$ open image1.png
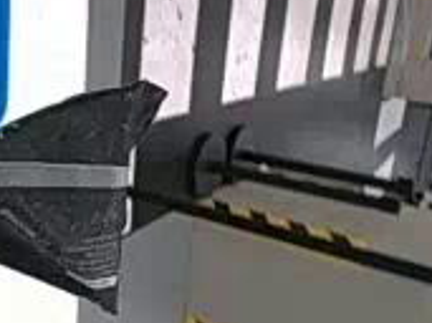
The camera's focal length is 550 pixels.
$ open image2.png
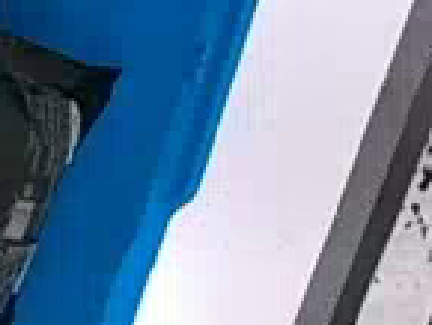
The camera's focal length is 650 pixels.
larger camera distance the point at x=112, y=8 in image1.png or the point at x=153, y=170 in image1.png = The point at x=153, y=170 in image1.png
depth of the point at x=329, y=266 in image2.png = 1.68 m
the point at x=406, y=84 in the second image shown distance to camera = 1.68 m
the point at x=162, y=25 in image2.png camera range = 0.24 m
